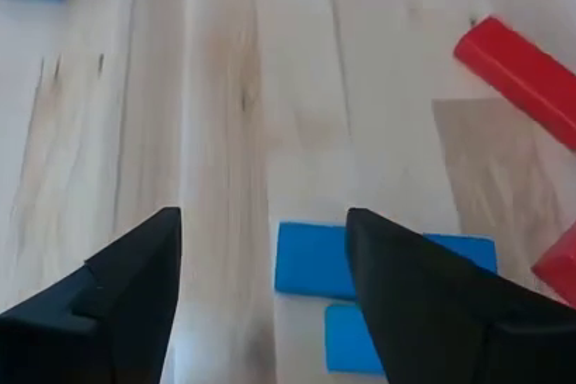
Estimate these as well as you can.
A card covers exactly one half of the image, left or right. Which half must it be if the red block @ <540, 86> is hidden?
Answer: right
Suppose the red block @ <540, 86> gets bumped rightward in the photo. Does that move it toward the centre?
Answer: no
